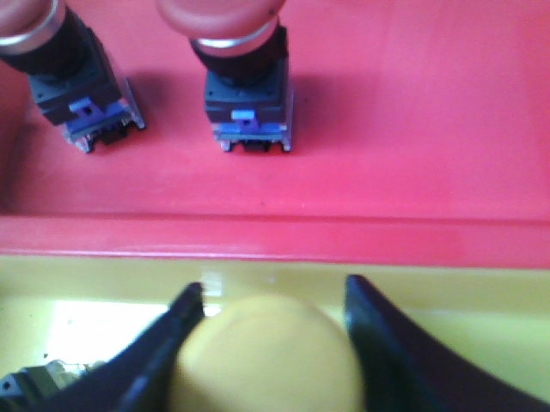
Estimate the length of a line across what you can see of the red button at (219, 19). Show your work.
Actual size ≈ 2.9 cm
Edge pixels: (164, 19), (270, 19)
Apparent size = 270 - 164 = 106 px
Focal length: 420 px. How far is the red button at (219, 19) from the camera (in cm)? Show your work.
Depth = focal length * actual size / apparent size = 420 * 2.9 / 106 = 11.5 cm
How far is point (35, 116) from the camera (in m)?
0.199
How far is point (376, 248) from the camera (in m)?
0.134
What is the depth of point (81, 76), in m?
0.156
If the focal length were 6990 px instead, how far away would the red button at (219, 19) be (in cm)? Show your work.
Depth = focal length * actual size / apparent size = 6990 * 2.9 / 106 = 191.2 cm
